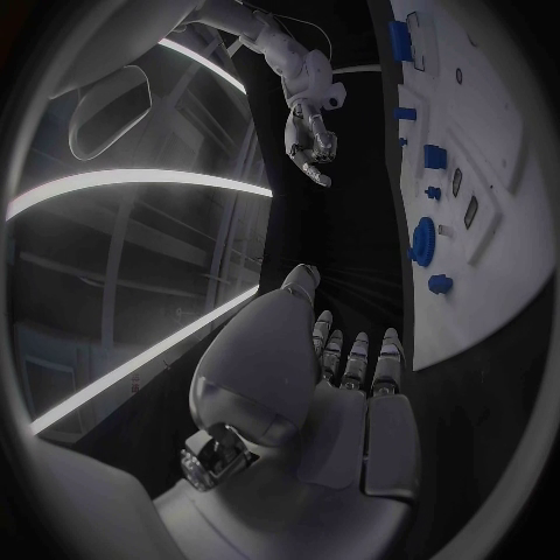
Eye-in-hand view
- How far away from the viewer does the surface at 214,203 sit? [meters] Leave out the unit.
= 2.334
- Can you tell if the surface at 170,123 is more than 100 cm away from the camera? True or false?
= true
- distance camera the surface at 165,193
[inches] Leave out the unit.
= 64.3
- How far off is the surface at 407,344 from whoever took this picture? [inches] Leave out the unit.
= 6.8
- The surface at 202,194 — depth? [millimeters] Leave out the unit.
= 2120
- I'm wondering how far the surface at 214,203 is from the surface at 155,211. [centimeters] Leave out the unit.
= 95.6
